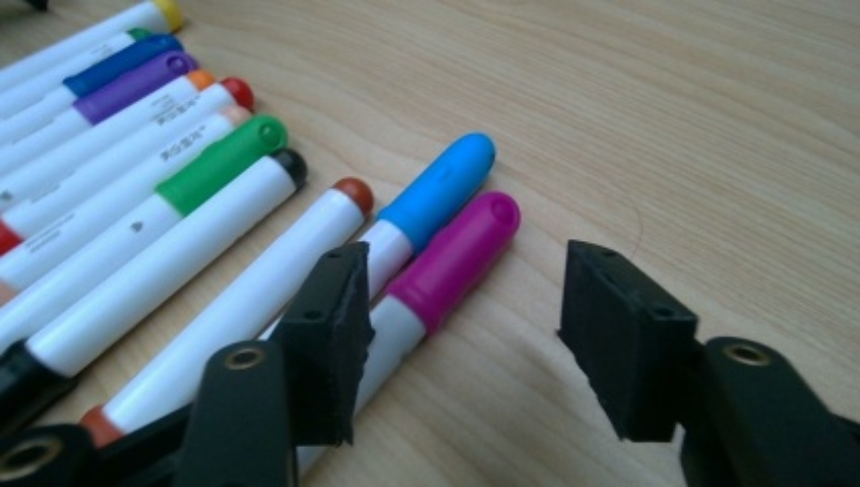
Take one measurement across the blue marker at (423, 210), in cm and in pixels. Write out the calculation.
Physical size: about 1.5 cm
Edges: (405, 191), (438, 226)
Apparent size = sqrt((438 - 405)^2 + (226 - 191)^2) = 48 px
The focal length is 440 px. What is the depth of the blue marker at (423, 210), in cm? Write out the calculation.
Depth = focal length * physical size / apparent size = 440 * 1.5 / 48 = 13.8 cm
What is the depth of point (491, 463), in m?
0.106
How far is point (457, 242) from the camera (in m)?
0.123
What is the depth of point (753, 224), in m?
0.138
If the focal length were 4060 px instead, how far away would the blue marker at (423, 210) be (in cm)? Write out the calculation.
Depth = focal length * physical size / apparent size = 4060 * 1.5 / 48 = 126.9 cm
